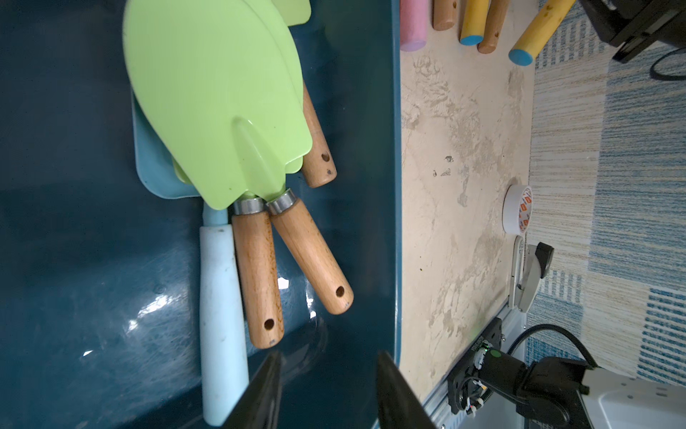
What is the distance between the point at (298, 414) and the point at (510, 113), measured point to point? Report lengths in cm. Round it. Just the number.
Answer: 50
At which pixel can you see the pale blue shovel, and how far away, in cm?
Answer: (220, 297), 14 cm
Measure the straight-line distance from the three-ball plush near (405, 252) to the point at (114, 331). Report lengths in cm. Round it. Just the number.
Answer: Not in view.
